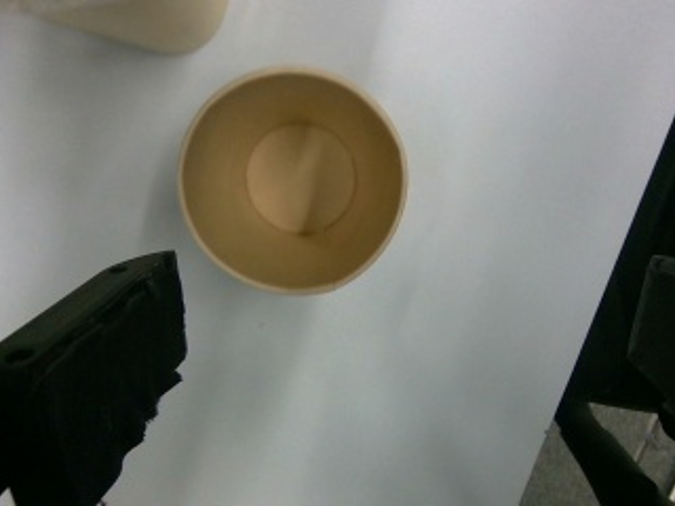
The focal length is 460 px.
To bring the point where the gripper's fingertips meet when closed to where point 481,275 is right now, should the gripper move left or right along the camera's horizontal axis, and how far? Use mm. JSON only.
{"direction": "right", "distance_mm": 61}

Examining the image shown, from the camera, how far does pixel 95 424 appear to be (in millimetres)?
67

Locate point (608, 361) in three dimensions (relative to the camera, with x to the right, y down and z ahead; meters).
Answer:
(0.156, 0.063, 0.254)

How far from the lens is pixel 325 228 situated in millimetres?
227

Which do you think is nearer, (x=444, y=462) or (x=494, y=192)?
(x=494, y=192)

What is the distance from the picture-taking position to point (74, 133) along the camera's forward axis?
0.719ft

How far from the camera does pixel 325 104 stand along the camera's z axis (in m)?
0.174

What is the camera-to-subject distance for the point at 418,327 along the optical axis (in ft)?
0.801

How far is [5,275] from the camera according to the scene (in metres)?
0.230

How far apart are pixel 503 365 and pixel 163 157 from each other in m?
0.208

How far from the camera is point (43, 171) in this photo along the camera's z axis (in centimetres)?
22.2

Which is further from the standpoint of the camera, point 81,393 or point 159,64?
point 159,64

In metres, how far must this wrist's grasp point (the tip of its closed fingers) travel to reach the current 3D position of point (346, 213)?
0.112

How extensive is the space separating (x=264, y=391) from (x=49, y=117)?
0.551 feet

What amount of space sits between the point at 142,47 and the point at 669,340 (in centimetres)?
22.3

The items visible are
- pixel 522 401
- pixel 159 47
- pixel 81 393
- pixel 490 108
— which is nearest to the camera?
pixel 81 393

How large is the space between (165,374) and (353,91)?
0.100 metres

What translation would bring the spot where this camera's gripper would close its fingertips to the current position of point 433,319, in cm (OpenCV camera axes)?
(3.5, 2.8, 13.1)

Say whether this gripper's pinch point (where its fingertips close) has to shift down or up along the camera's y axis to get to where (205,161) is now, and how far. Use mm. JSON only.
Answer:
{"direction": "up", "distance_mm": 40}

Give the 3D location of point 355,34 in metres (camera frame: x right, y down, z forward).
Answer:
(0.009, -0.103, 0.216)

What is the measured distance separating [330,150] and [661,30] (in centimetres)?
17.8

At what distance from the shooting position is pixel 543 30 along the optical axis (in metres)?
0.218

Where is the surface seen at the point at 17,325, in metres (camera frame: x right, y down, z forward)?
(-0.157, 0.036, 0.234)

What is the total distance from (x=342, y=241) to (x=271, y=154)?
2.36 inches

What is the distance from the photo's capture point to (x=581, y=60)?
22.1cm

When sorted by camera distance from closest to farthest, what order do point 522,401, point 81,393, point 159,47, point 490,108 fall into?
point 81,393
point 159,47
point 490,108
point 522,401
